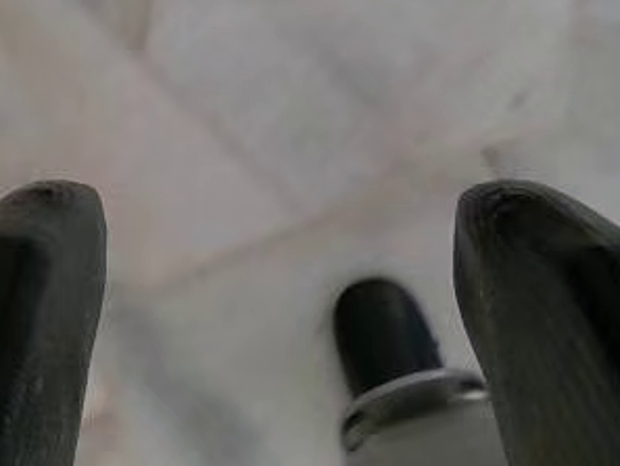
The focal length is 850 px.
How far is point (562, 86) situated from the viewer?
0.660 metres

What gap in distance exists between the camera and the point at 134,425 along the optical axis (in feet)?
2.247

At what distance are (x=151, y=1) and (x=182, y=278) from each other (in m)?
0.234

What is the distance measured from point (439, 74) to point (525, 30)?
0.241 feet

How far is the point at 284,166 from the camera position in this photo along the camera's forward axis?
2.214 ft

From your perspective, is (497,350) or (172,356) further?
(172,356)

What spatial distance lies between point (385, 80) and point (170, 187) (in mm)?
193

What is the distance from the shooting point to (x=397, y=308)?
0.649 m

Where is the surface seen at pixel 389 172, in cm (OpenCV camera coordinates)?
(6.0, -4.9, 66.9)

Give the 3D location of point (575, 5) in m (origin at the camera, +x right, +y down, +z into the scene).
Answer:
(0.203, -0.177, 0.660)

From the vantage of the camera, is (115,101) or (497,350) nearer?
(497,350)

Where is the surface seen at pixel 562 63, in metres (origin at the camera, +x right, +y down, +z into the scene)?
(0.192, -0.131, 0.660)

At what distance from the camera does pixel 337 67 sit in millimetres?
672

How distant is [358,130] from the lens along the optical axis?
67.1 centimetres

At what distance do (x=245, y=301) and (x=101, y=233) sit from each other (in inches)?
22.79

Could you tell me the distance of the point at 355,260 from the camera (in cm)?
67.1

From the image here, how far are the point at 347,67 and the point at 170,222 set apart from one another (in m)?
0.190

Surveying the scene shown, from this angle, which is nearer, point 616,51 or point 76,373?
point 76,373

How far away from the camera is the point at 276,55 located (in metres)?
0.676

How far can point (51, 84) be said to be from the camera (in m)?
0.692

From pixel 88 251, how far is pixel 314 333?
587mm
